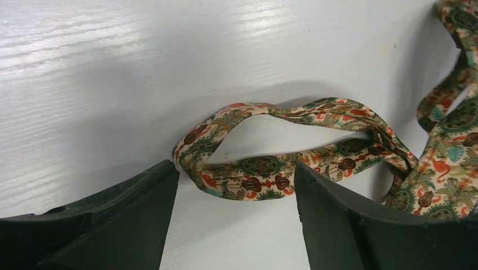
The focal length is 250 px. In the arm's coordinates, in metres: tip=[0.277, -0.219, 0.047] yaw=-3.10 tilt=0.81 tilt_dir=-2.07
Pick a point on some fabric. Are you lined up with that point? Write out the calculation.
Fabric: pixel (433, 190)
Where the gripper would land if lowered vertically: (211, 149)
Error right in the picture ≈ 0.202 m
Error up in the picture ≈ -0.052 m
Picture right, in the arm's axes = (cos(yaw), sin(yaw)) = (cos(-3.10), sin(-3.10)) = (-0.999, -0.042)
Picture up, in the arm's axes = (-sin(yaw), cos(yaw)) = (0.042, -0.999)
Move = error right * picture right + error up * picture up = 0.202 * (-0.999, -0.042) + (-0.052) * (0.042, -0.999) = (-0.204, 0.043) m
Target = tip + move = (0.277, -0.219) + (-0.204, 0.043) = (0.073, -0.176) m
Length of the move = sqrt((-0.204)^2 + 0.043^2) = 0.208 m
Lined up (within 0.02 m)? 0.208 >= 0.02, so no
